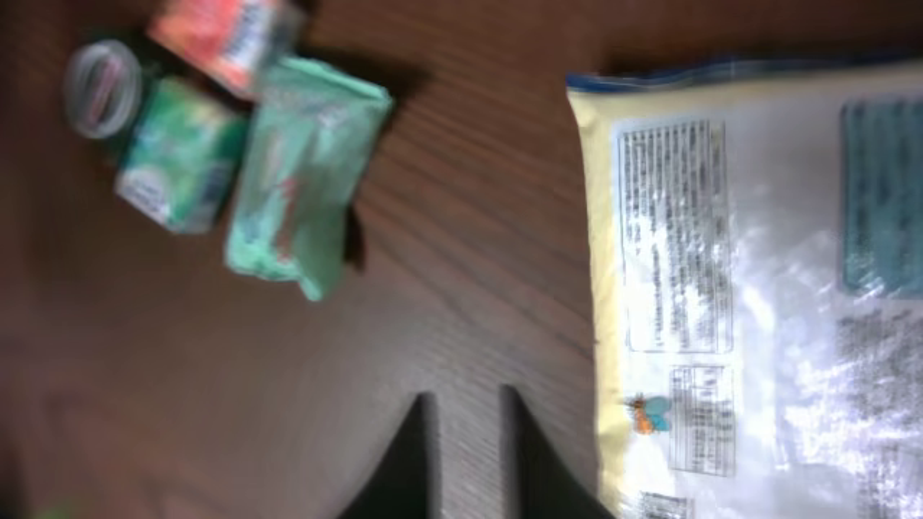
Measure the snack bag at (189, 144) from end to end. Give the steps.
Real span ~ 7.6 cm
Edges: (155, 219), (210, 99)
Span in the image = sqrt((210 - 155)**2 + (219 - 99)**2) = 132 px
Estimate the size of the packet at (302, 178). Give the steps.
Real span ~ 11.2 cm
Edges: (272, 279), (335, 69)
Span in the image = sqrt((335 - 272)**2 + (279 - 69)**2) = 219 px
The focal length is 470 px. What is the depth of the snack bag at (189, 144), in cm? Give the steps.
Distance from the camera = focal length * real span / span in the image = 470 * 7.6 / 132 = 27.1 cm
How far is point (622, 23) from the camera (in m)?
0.20
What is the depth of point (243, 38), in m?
0.24
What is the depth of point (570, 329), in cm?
22.1
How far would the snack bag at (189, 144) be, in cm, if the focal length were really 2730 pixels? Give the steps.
Distance from the camera = focal length * real span / span in the image = 2730 * 7.6 / 132 = 157.2 cm
